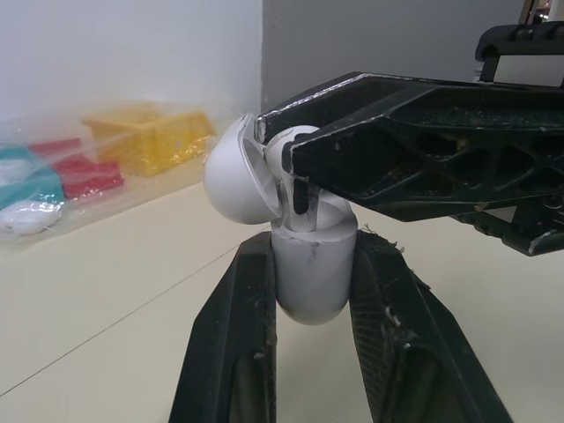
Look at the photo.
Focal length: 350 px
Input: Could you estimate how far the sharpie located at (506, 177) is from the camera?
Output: I can't find the sharpie in this picture.
Input: What's the range from the camera to the case located at (309, 291)?
Output: The camera is 79 millimetres from the case located at (309, 291).
